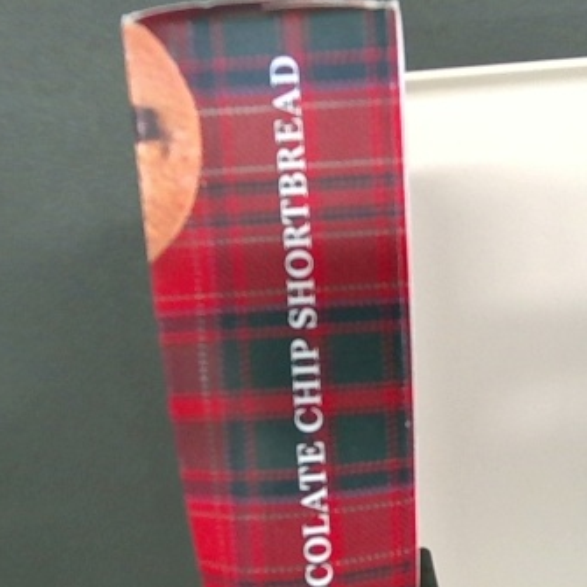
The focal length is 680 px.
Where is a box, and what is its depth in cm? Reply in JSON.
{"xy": [286, 367], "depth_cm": 10.5}
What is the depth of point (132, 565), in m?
0.304
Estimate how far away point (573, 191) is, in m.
0.286
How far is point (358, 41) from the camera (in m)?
0.095
